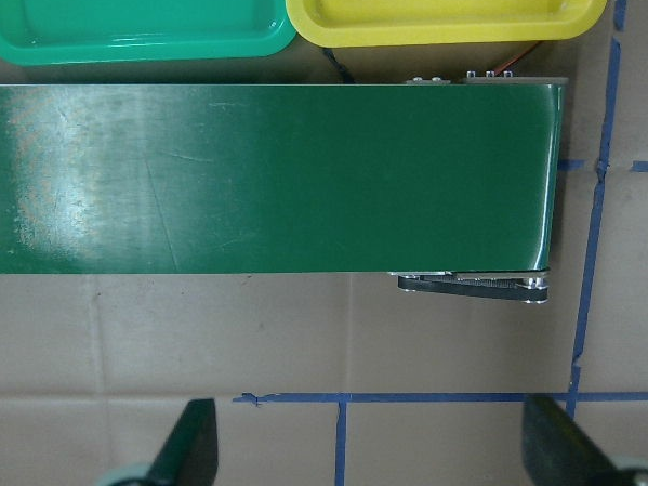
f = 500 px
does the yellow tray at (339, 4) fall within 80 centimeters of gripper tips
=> yes
